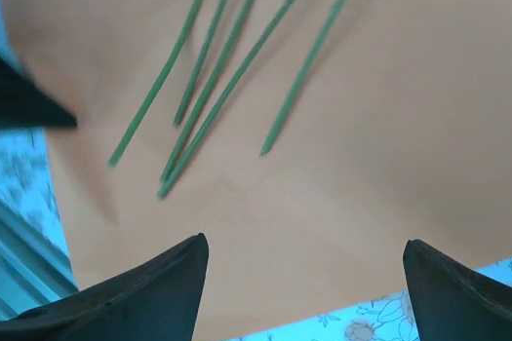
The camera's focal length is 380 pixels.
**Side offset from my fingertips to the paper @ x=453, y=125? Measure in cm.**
9.8 cm to the right

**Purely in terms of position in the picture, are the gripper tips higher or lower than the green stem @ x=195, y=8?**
Lower

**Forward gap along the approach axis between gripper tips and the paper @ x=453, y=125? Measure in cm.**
Roughly 12.2 cm

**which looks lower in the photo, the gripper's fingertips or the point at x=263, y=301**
The point at x=263, y=301

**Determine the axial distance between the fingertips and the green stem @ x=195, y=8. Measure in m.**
Roughly 0.226 m

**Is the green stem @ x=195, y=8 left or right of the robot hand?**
Left

